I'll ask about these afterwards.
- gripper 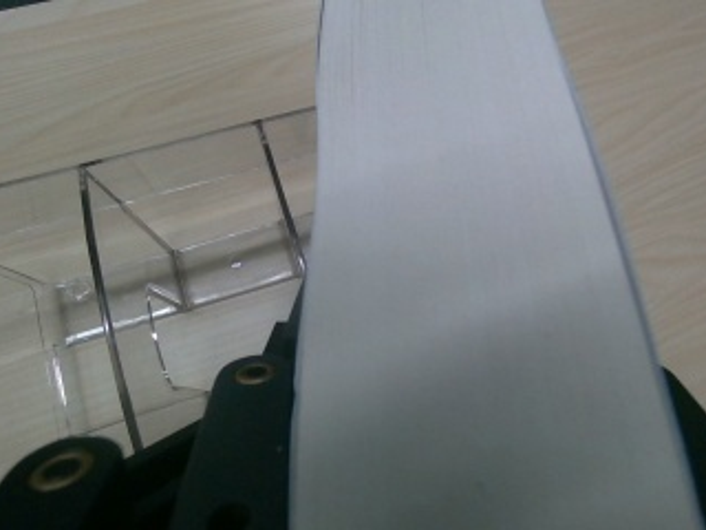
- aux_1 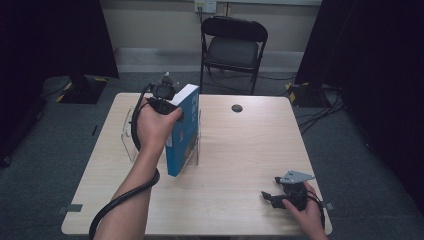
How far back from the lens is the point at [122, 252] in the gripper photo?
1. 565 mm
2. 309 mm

2

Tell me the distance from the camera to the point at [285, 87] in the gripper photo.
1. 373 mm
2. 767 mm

1

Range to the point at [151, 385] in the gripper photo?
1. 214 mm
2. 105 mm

1

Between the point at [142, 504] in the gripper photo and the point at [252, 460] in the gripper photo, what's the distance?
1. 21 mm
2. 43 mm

1

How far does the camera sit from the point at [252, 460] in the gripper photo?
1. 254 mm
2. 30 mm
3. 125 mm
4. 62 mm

4

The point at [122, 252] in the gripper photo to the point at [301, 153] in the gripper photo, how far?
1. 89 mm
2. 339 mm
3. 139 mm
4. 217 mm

3

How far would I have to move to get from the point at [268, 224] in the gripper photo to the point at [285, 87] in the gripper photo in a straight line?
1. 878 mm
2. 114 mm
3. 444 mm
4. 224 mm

2

